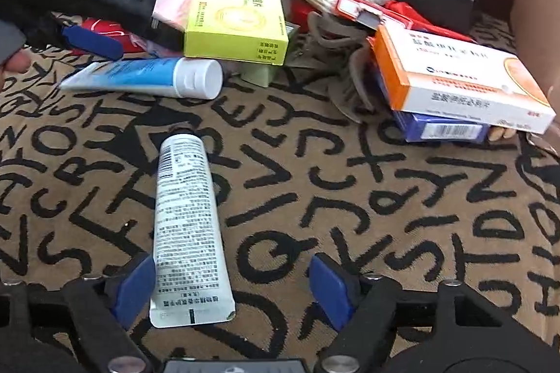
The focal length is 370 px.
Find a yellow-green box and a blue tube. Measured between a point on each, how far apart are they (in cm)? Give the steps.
Yellow-green box: pixel (236, 18), depth ≈ 23.0 cm
Blue tube: pixel (146, 76), depth ≈ 24.3 cm
Offset across the image ≈ 7.2 cm
Depth offset = 24.3 - 23.0 = 1.3 cm
Straight-line distance = √(offset across the image² + depth offset²) = √(7.2² + 1.3²) = 7.3 cm
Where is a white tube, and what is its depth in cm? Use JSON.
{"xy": [186, 226], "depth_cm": 16.7}
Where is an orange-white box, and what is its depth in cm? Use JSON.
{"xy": [463, 81], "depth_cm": 16.7}
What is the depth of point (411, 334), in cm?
12.4
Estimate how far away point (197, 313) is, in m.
0.147
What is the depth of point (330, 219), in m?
0.180
